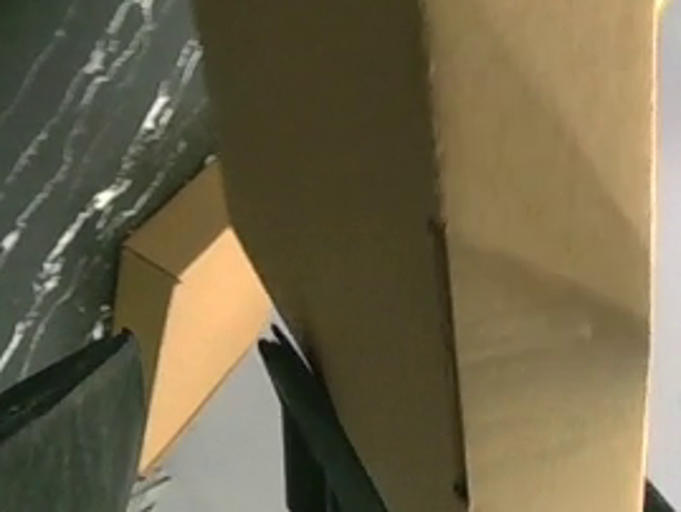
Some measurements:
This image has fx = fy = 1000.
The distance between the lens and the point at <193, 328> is 50.3 cm.
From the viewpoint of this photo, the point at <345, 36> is 15.8 cm away.
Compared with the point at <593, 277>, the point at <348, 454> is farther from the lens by 9.7 cm.
